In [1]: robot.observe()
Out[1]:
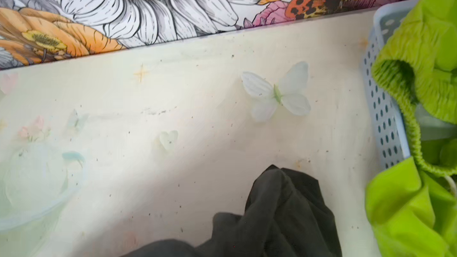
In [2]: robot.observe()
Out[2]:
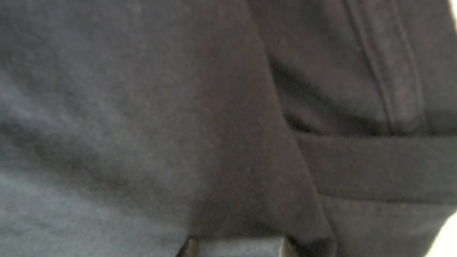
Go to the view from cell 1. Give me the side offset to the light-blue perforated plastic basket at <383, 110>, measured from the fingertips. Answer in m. 0.168 metres to the right
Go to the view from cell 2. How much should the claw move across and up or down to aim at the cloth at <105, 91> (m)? 0.041 metres to the left, 0.067 metres up
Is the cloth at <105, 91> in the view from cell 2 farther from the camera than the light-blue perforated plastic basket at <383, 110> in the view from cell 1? no
